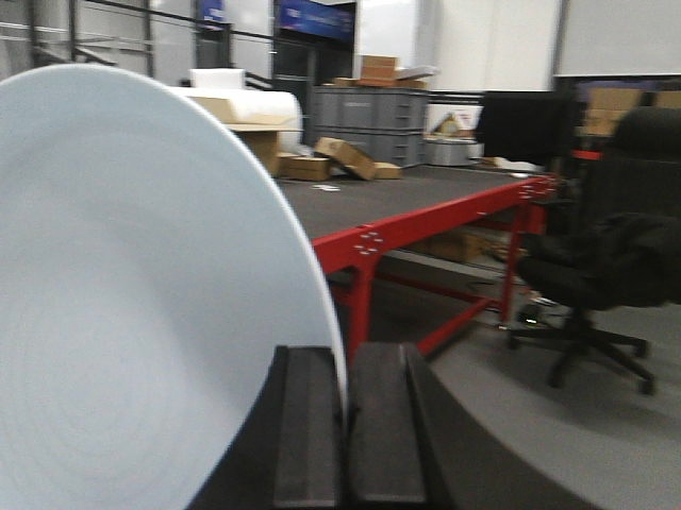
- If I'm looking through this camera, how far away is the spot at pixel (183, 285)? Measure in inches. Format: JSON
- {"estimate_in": 6.0}
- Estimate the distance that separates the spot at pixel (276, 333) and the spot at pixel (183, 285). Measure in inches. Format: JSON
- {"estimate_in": 1.4}
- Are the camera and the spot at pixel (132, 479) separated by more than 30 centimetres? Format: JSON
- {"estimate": false}
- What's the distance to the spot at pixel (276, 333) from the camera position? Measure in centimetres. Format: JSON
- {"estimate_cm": 13.6}
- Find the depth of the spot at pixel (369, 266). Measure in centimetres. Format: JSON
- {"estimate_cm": 151.9}
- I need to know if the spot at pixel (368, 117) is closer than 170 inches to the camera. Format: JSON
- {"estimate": true}
